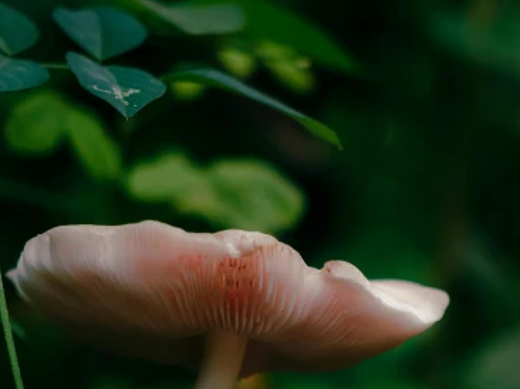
the green leaf at pixel (252, 95) distance to camera = 219 millimeters.
the surface at (289, 273) camera depth = 215 millimeters.
true distance the surface at (235, 260) to the green leaf at pixel (252, 95) = 32 millimeters.
